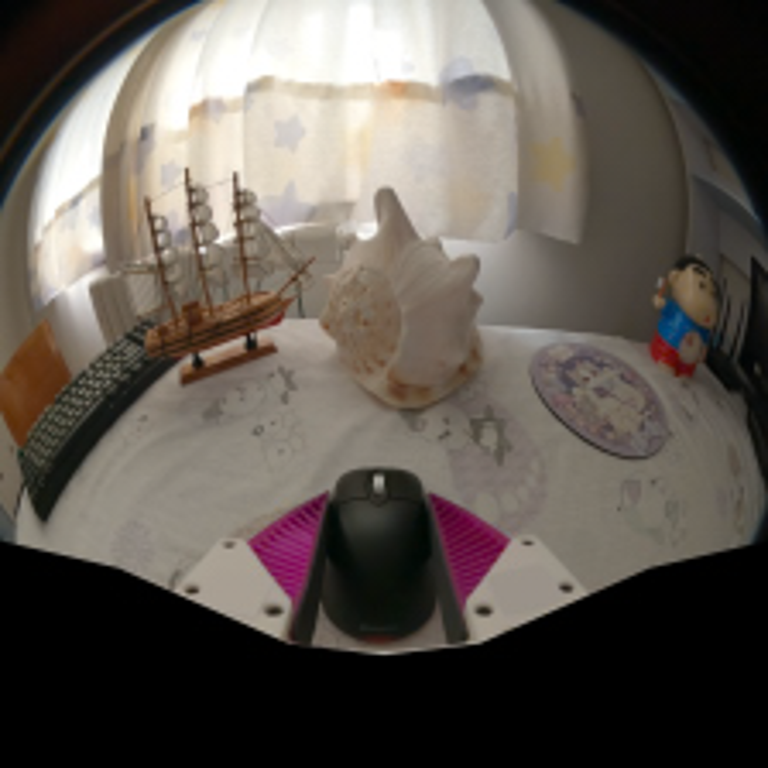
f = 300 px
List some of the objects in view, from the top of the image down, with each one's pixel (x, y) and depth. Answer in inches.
- white conch shell: [399, 313], 10.2 in
- wooden model sailing ship: [200, 324], 11.0 in
- round purple mouse pad: [594, 392], 11.8 in

